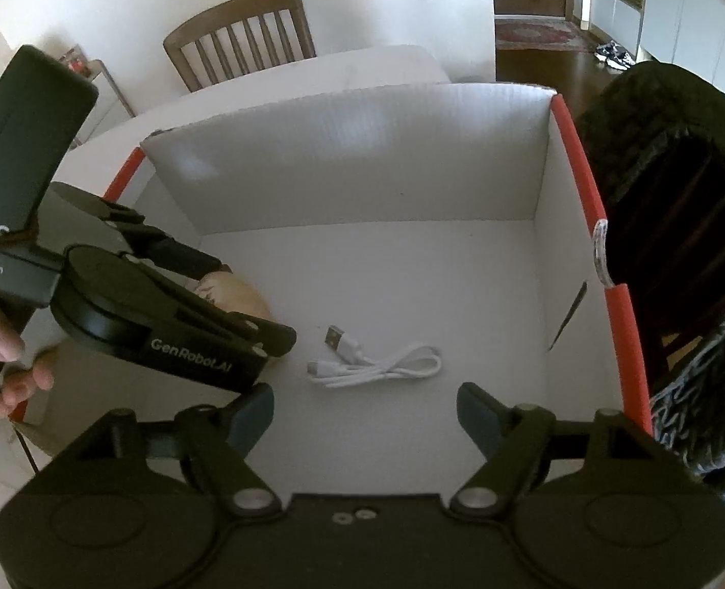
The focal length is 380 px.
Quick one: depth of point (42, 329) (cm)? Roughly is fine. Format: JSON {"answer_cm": 13}
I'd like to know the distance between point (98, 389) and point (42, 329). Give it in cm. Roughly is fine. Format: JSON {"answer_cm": 8}
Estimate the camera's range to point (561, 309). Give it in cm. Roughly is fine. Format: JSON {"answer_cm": 18}
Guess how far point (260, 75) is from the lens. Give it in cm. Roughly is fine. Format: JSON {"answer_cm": 48}
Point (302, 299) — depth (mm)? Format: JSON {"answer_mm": 258}
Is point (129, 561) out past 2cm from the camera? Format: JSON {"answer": true}
